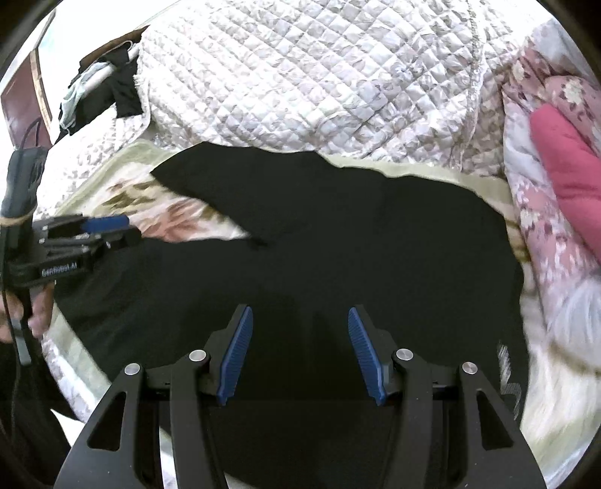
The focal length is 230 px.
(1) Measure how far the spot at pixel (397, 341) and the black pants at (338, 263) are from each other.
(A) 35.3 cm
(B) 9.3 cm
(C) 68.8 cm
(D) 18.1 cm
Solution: (B) 9.3 cm
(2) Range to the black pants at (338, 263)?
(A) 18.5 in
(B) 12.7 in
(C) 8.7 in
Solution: (C) 8.7 in
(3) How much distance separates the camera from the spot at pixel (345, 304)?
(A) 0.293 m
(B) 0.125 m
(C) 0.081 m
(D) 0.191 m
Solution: (D) 0.191 m
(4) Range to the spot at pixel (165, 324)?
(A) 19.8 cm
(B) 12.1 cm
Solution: (A) 19.8 cm
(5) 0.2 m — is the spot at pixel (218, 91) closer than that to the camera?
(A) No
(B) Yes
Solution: (A) No
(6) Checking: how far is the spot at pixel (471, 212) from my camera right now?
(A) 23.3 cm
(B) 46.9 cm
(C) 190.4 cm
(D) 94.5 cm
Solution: (A) 23.3 cm
